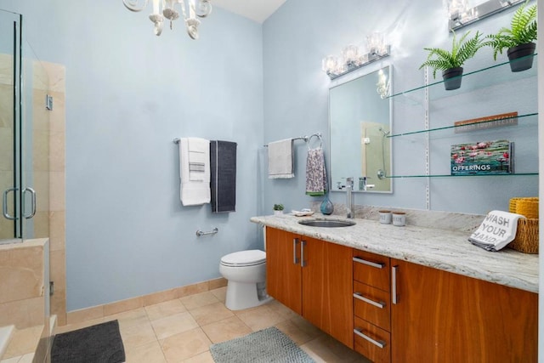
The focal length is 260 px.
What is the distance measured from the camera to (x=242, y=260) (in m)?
2.26

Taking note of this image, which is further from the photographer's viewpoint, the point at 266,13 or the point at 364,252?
the point at 266,13

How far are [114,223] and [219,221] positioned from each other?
37.8 inches

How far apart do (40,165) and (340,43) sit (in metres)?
2.50

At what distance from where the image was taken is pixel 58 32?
2043 mm

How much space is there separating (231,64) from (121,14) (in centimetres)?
107

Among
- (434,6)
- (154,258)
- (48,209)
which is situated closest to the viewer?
(434,6)

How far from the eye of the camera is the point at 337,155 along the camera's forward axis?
2219 mm

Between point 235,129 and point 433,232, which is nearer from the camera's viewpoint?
point 433,232

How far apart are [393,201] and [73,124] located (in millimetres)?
2509

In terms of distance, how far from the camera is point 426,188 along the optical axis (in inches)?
63.5

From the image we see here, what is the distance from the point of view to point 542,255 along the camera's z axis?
0.64m

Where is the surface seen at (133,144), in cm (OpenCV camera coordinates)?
(-124, -33, 232)

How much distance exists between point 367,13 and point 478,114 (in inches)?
44.6

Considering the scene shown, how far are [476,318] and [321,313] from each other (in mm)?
840

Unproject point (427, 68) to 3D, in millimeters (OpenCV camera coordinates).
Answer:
(957, -694, 1603)

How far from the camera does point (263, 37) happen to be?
3.10 m

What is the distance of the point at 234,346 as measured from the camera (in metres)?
1.74

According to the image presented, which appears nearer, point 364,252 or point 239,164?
point 364,252

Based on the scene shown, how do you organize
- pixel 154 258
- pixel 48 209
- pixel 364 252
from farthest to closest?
pixel 154 258, pixel 48 209, pixel 364 252

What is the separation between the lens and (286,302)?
73.3 inches

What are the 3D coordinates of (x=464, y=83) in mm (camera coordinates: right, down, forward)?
(1053, -535, 1428)

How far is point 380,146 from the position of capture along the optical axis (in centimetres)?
188
